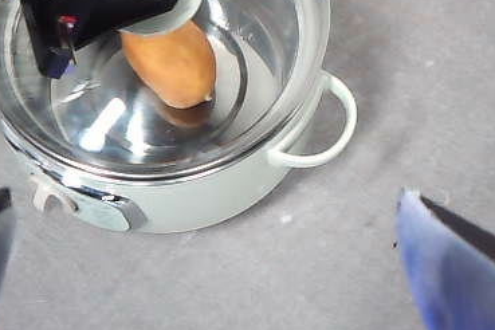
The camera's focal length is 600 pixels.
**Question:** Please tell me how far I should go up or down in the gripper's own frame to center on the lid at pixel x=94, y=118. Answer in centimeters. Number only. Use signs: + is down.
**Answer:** 13.6

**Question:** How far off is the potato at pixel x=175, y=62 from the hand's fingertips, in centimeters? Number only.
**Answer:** 31.1

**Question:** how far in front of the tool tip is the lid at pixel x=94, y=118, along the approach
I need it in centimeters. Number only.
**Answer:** 34.8

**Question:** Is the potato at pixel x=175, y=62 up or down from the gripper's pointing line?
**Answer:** down

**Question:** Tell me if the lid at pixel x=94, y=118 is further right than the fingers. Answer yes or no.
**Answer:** no

